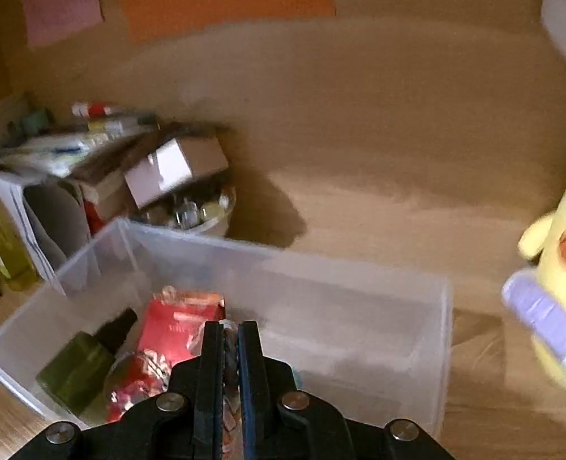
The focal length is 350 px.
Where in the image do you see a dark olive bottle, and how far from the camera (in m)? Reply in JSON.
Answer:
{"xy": [84, 369], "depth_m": 0.201}

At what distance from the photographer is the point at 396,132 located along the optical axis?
27.7 cm

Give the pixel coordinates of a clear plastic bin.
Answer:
(344, 279)

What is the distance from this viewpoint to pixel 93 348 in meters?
0.21

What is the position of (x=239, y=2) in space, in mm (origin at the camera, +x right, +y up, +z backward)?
(-29, 194, -250)

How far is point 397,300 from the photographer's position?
21.0cm

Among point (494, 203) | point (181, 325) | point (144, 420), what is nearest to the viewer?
point (144, 420)

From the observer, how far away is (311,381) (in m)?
0.22

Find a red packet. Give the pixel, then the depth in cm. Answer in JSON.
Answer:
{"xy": [180, 324], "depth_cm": 23.6}

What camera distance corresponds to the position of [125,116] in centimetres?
32.8

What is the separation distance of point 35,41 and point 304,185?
393 millimetres

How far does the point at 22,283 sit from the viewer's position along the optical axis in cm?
31.2

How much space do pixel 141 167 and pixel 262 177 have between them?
11.8 centimetres

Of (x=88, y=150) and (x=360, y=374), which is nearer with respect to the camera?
(x=360, y=374)

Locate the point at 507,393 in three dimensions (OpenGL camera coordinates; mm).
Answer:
(169, -112, -194)

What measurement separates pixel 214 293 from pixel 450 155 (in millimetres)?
227

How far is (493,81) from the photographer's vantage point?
22.1 cm

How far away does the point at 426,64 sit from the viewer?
0.774 ft

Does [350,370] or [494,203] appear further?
[494,203]

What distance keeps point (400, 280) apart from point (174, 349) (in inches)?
6.20
